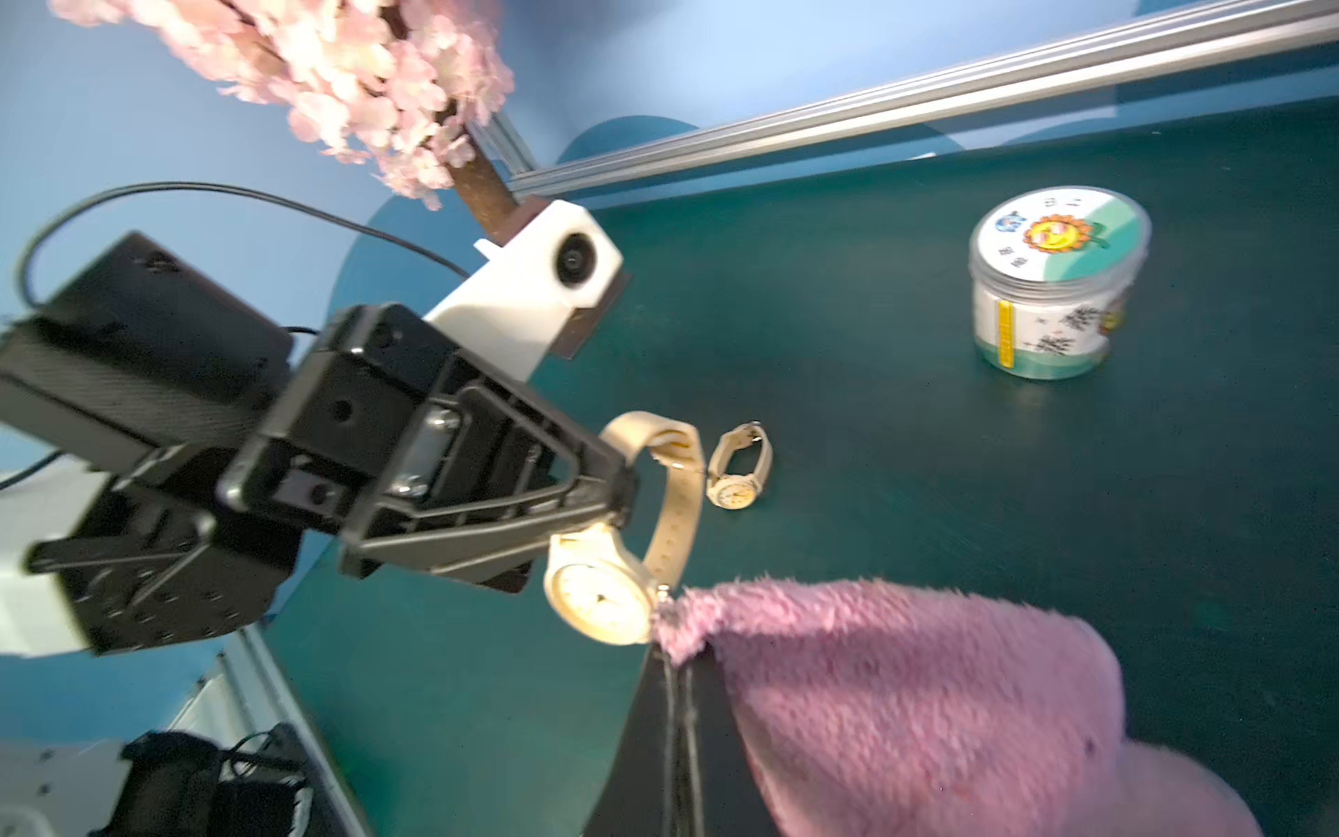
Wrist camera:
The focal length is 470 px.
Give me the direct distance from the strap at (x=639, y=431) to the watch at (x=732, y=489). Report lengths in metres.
0.246 metres

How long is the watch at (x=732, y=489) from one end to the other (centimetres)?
7.5 centimetres

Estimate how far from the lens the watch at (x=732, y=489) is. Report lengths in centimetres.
36.7 centimetres

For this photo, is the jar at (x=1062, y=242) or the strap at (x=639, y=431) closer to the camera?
The strap

